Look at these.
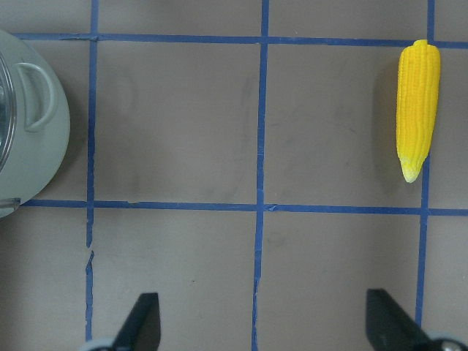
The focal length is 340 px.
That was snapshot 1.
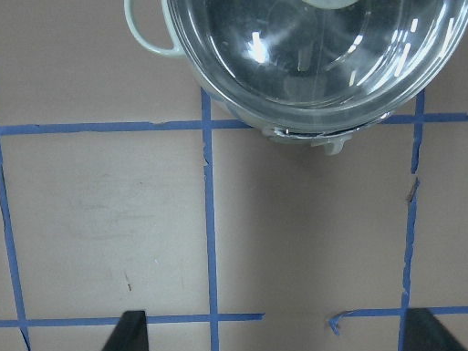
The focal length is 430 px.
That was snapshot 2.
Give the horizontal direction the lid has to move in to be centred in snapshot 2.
left
